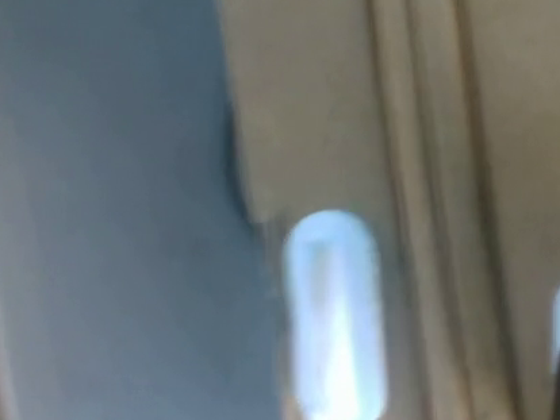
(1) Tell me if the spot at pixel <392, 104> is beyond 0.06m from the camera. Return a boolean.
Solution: True
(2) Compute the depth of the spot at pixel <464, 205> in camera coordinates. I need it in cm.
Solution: 12.1cm
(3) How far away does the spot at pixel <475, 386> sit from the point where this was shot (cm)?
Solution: 12.1cm
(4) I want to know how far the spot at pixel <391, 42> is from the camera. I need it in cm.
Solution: 12.5cm
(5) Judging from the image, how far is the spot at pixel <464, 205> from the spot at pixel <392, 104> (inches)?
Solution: 0.7in
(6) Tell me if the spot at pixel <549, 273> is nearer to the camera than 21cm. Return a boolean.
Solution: True
